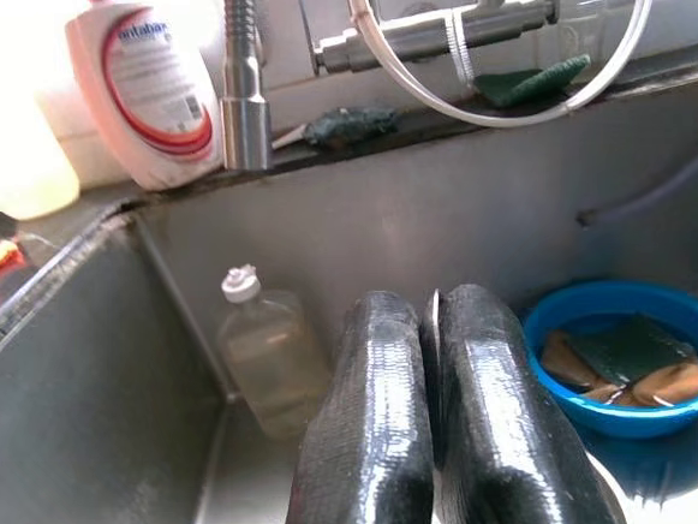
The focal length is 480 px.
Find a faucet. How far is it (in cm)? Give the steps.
Position in the image: (244, 102)
Opposite edges: (225, 87), (262, 84)
Span in pixels = √((262 - 225)² + (87 - 84)²) = 37 px
True span ≈ 1.7 cm
Distance from the camera = focal length × true span / span in pixels = 480 × 1.7 / 37 = 22.1 cm
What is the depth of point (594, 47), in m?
0.382
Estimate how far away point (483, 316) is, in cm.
7.7
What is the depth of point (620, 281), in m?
0.438
